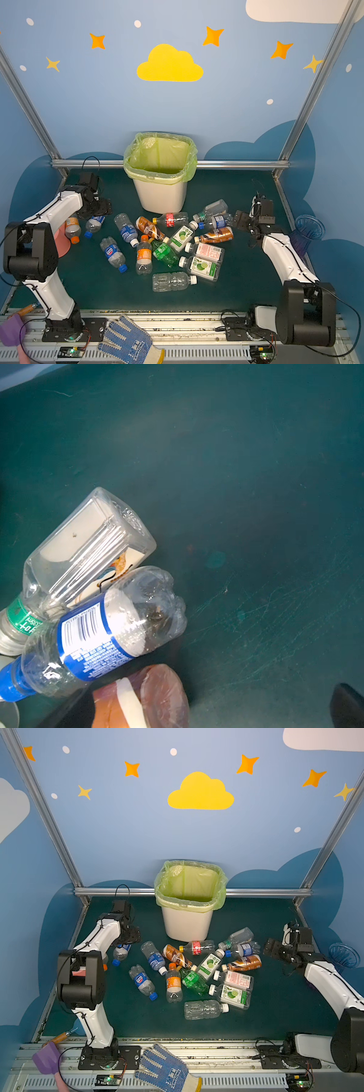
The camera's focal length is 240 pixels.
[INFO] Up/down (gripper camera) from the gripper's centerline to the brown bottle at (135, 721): down
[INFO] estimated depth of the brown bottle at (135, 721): 145 millimetres
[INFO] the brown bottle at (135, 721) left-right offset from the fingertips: 42 millimetres left
